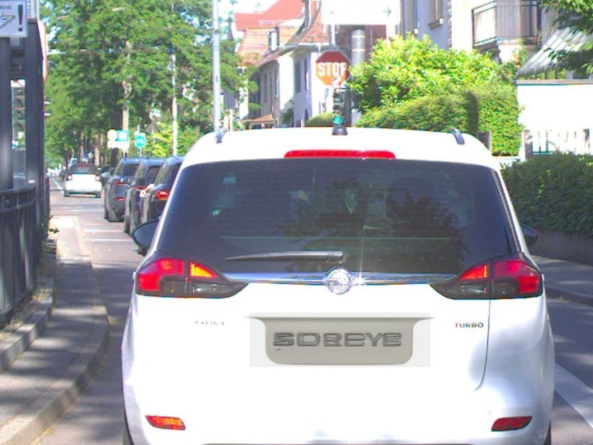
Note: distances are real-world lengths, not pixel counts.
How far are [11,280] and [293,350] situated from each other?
6.35m

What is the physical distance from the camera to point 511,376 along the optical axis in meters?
8.89

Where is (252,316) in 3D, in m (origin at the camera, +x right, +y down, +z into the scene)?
(-0.17, 0.36, 8.87)

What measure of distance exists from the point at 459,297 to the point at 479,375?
0.31 metres

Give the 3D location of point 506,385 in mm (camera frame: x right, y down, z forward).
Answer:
(822, 635, 8939)

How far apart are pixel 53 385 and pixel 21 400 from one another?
896mm

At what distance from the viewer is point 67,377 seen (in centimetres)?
1439

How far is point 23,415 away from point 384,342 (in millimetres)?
3821

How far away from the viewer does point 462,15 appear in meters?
62.3

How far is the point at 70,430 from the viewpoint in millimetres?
12584

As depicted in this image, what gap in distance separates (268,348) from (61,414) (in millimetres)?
3824

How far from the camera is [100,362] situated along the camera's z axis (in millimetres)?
15480

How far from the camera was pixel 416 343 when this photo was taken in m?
9.01

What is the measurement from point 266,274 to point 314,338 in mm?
324

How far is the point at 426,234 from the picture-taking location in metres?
8.91

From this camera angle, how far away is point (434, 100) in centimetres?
4426

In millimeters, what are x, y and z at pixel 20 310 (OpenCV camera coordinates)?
(-1918, 608, 15994)

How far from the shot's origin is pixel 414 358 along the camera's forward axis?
9012mm
